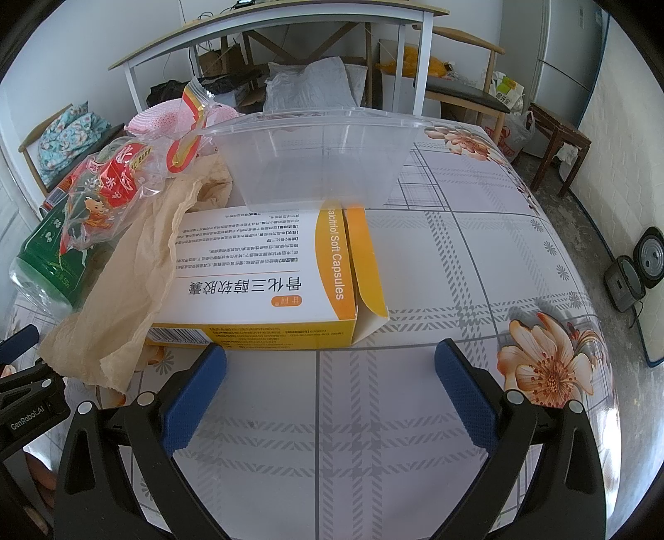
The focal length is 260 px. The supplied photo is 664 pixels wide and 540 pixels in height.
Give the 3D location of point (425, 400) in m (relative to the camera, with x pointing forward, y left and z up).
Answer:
(0.103, -0.044, -0.059)

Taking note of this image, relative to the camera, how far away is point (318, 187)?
4.67 inches

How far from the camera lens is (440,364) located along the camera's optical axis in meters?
0.105

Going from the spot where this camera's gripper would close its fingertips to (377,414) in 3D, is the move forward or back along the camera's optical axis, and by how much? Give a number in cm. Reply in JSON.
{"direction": "back", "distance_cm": 2.9}

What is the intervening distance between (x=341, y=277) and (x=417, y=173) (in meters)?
0.156

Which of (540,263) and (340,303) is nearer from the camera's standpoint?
(340,303)

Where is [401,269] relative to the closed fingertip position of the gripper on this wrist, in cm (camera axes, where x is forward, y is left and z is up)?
(1.7, -4.1, 3.9)

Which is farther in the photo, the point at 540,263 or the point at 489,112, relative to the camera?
the point at 489,112

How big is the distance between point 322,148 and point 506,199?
0.622 ft

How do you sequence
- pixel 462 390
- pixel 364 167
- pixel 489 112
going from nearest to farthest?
pixel 462 390
pixel 364 167
pixel 489 112

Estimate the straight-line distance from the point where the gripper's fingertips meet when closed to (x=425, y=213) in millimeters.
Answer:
116

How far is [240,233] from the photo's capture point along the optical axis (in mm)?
118

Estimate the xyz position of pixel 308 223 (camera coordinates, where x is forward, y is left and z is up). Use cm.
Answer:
(12.0, 1.0, 2.4)

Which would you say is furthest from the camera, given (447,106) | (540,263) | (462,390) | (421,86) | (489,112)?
(447,106)

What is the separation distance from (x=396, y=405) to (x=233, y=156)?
0.133m

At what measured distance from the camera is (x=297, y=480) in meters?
0.083

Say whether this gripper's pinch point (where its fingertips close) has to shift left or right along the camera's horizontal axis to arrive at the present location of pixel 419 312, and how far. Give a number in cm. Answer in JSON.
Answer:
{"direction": "right", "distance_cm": 4.7}

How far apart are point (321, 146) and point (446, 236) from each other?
10.7 centimetres

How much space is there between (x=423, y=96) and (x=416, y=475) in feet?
3.018

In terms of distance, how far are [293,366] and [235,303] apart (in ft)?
0.139

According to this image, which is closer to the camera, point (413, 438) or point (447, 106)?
point (413, 438)

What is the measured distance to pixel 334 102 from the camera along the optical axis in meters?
1.111

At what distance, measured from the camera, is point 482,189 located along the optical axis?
19.6 cm

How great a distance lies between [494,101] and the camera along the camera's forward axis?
27.17 inches

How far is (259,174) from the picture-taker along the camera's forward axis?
10.8 cm

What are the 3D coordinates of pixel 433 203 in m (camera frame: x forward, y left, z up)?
(0.182, -0.080, 0.054)

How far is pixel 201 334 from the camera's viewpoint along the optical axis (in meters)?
0.100
